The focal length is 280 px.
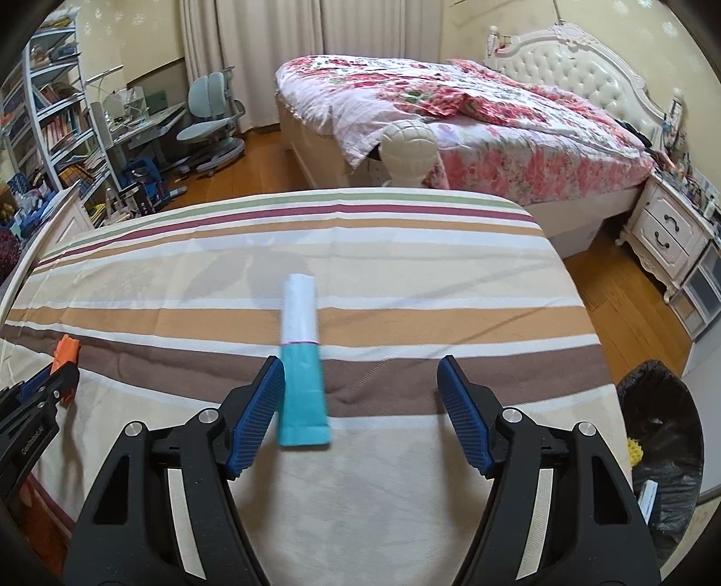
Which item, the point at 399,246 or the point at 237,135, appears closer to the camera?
the point at 399,246

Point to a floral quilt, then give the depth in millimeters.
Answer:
(451,104), 427 millimeters

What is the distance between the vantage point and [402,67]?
138.5 centimetres

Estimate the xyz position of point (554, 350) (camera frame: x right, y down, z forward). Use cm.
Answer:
(11.4, 3.5, 13.3)

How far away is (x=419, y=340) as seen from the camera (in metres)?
0.141

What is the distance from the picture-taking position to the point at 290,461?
0.103 m

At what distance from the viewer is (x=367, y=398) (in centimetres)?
12.2

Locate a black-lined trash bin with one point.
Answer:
(660, 455)

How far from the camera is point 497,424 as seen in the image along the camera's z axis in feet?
0.226

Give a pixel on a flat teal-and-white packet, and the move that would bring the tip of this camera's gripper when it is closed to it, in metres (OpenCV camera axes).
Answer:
(301, 361), offset (-0.029, -0.004, -0.004)

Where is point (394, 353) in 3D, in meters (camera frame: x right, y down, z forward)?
(0.017, 0.031, 0.137)

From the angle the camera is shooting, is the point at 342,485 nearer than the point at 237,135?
Yes

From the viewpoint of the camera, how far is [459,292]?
16.2cm

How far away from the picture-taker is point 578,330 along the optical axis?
0.461ft

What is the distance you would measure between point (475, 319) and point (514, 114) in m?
0.659

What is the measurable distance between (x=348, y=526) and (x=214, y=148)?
8.160 ft

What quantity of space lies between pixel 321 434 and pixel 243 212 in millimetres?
201

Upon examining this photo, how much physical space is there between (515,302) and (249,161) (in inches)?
84.79

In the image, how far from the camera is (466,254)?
0.184m

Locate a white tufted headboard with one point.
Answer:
(581, 77)

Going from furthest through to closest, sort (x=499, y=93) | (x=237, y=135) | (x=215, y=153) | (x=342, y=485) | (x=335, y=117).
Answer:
(x=237, y=135) → (x=215, y=153) → (x=499, y=93) → (x=335, y=117) → (x=342, y=485)
